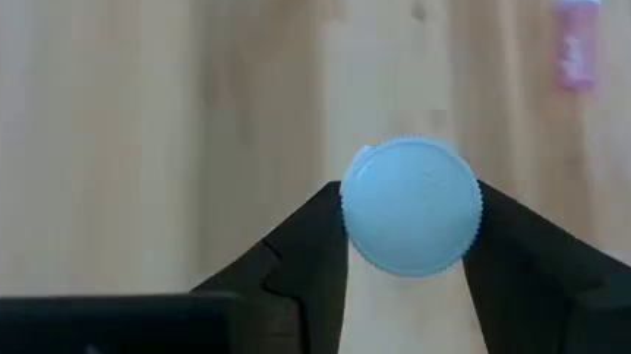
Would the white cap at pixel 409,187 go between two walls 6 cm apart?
yes
